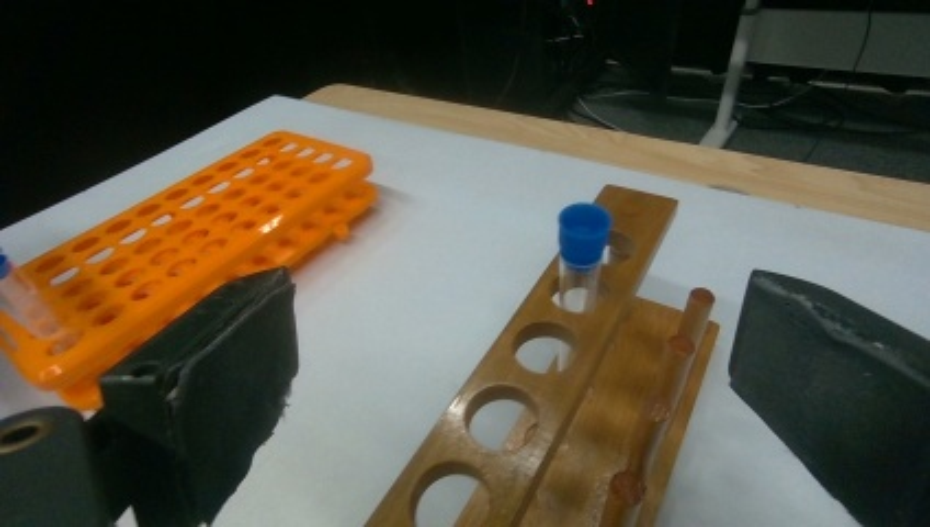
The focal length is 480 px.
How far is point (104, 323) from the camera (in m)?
0.267
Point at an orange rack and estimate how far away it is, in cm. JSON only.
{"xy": [237, 222], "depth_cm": 31.9}
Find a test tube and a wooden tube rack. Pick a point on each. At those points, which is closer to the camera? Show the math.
Test tube: at (582, 216), depth: about 15.4 cm
Wooden tube rack: at (575, 471), depth: about 20.2 cm
Depths: 15.4 < 20.2
Closer: test tube
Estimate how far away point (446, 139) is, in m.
0.475
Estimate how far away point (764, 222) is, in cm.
32.6
